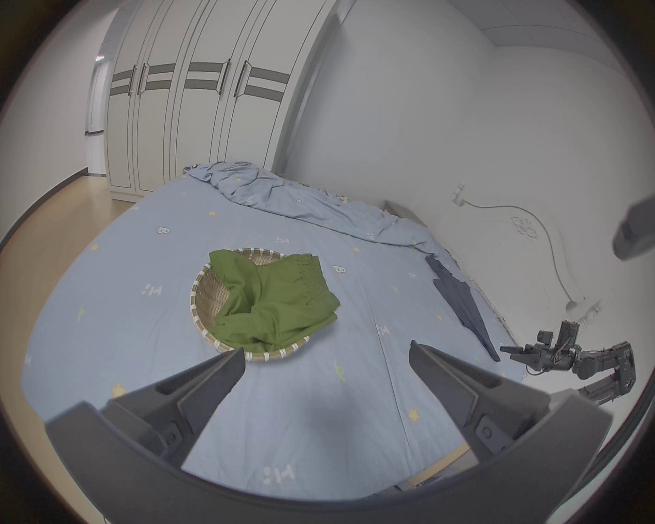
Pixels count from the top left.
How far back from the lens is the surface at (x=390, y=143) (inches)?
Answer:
Maybe 59 inches.
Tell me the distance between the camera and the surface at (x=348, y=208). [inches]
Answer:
About 40 inches from the camera.
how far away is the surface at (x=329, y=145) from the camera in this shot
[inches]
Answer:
59 inches or so.
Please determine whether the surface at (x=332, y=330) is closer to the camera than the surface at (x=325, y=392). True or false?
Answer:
false
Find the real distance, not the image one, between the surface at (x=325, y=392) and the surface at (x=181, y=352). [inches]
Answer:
Best guess: 11 inches.
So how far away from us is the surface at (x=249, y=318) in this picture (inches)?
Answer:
It's 11 inches away.
